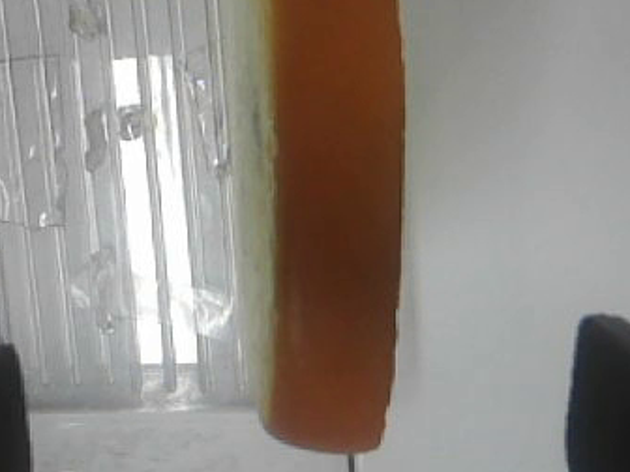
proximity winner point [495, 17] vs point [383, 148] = Point [383, 148]
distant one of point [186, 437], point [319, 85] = Point [186, 437]
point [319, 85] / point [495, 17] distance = 14.2 centimetres
